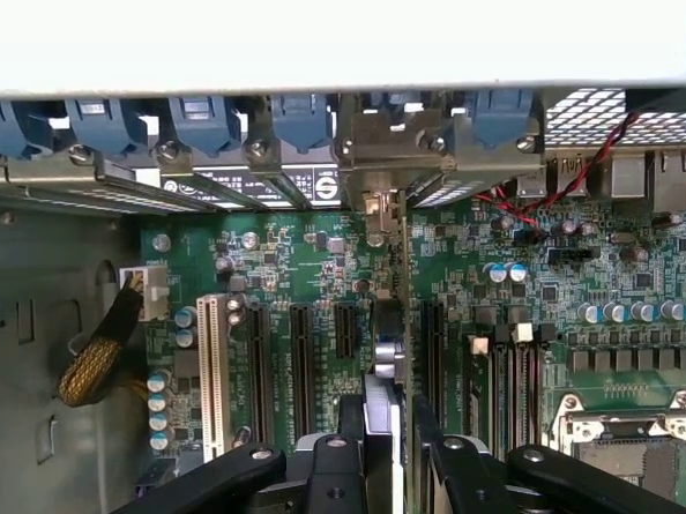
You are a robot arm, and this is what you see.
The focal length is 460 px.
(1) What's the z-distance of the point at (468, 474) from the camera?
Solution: 89 mm
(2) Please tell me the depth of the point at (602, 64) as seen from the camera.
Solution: 63 mm
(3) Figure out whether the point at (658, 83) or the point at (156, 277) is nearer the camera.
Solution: the point at (658, 83)
